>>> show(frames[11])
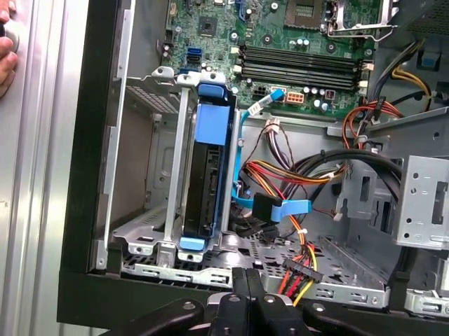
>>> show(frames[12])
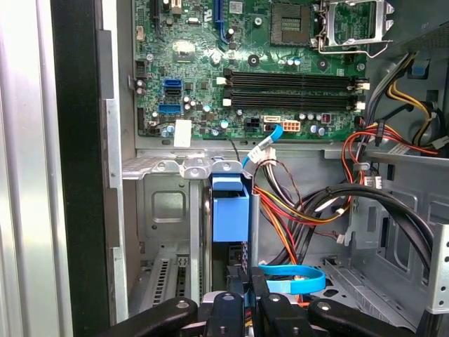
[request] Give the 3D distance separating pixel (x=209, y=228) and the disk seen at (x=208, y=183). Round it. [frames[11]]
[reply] About 3 centimetres.
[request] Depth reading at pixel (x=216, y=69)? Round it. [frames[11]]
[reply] Looks like 33 centimetres.
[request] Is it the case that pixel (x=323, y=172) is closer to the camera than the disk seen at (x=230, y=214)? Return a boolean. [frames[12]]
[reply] False
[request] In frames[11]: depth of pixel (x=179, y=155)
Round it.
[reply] The camera is 19 centimetres from pixel (x=179, y=155).
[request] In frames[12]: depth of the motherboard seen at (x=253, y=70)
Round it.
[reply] About 29 centimetres.
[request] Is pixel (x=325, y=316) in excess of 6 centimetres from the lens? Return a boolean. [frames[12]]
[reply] True
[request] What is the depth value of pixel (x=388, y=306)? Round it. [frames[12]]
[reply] Estimated at 25 centimetres.
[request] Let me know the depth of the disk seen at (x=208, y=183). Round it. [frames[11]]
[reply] Approximately 19 centimetres.
